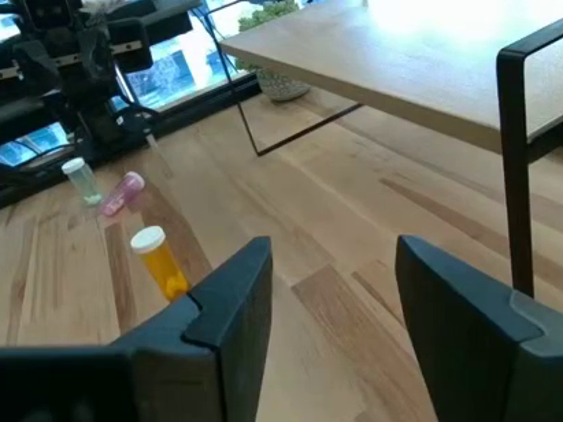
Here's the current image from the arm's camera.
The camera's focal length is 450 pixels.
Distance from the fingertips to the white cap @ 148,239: 27.1 cm.
